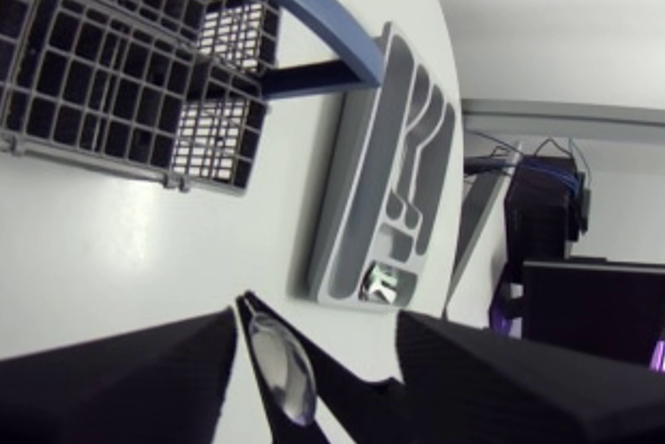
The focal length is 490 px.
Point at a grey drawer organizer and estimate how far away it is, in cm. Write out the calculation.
Position in the image: (395, 134)
Opposite edges: (354, 308), (415, 56)
Size in pixels = √((415 − 354)² + (308 − 56)²) = 259 px
Real size ≈ 35.2 cm
Depth = focal length × real size ÷ size in pixels = 490 × 35.2 ÷ 259 = 66.6 cm
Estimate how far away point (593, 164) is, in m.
1.986
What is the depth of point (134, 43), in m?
0.227
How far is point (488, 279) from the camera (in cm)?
132.8
